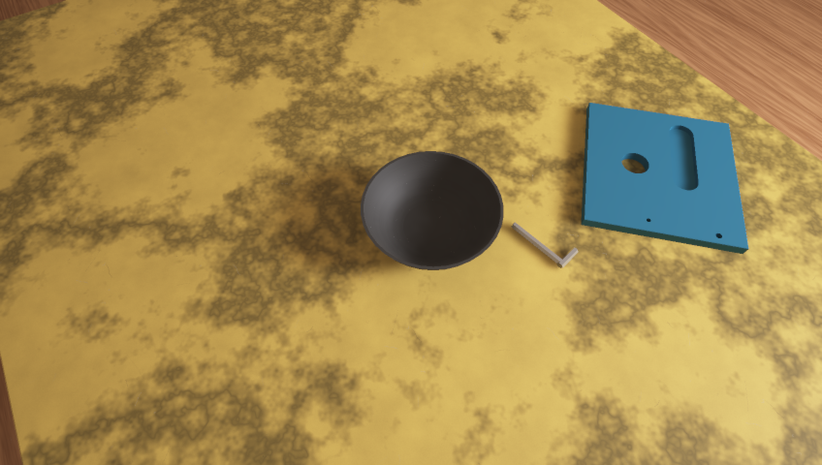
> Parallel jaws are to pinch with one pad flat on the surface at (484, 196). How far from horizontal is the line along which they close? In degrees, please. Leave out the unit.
33
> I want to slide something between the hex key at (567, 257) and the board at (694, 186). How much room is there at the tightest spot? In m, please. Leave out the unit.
0.034
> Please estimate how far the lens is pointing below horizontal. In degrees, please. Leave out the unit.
59
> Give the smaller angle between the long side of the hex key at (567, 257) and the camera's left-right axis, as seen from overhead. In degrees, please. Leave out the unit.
46
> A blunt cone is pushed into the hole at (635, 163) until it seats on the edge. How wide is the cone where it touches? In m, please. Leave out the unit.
0.031
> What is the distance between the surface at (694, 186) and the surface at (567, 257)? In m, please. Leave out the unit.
0.185
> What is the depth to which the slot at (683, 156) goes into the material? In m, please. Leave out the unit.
0.006
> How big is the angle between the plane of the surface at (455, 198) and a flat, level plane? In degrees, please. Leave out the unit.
36
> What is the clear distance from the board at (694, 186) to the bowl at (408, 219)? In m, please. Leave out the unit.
0.098
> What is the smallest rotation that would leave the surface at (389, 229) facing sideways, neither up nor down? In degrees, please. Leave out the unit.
52
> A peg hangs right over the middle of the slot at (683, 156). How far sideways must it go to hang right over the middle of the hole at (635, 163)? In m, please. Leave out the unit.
0.059
